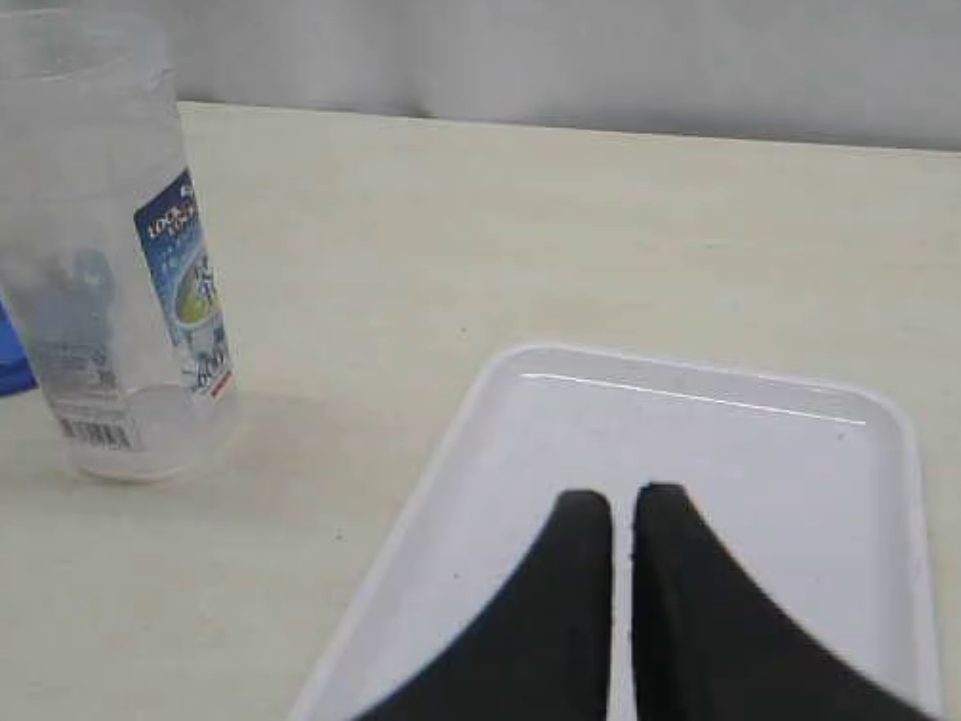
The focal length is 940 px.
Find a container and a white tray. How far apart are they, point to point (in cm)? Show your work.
Container: at (92, 245), depth ~ 33.2 cm
White tray: at (801, 470), depth ~ 41.7 cm
Difference in the image plane ~ 28.3 cm
Depth difference = 41.7 - 33.2 = 8.5 cm
Total distance = sqrt(difference in the image plane**2 + depth difference**2) = sqrt(28.3**2 + 8.5**2) = 29.5 cm
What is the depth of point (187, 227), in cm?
36.0
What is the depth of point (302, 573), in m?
0.36
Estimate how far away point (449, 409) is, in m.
0.45
